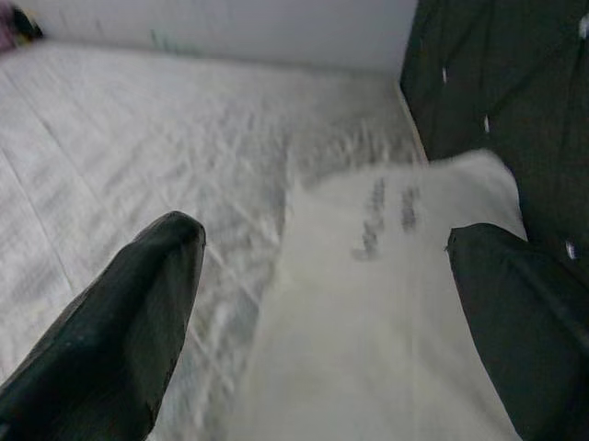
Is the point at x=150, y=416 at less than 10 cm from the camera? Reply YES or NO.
YES
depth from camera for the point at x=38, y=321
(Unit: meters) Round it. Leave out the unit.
0.49
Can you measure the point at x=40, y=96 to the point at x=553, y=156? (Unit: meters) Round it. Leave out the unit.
1.15
